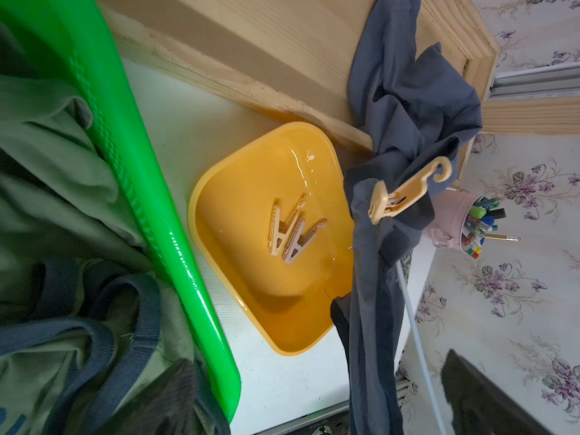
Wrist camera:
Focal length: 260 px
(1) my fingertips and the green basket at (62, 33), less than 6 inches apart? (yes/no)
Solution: No.
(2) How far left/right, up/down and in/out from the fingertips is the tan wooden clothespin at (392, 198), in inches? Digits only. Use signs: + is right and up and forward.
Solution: 2.0, 0.8, 4.4
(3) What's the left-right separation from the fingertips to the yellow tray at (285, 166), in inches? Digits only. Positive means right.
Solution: -1.7
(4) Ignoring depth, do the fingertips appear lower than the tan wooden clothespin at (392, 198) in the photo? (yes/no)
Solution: Yes.
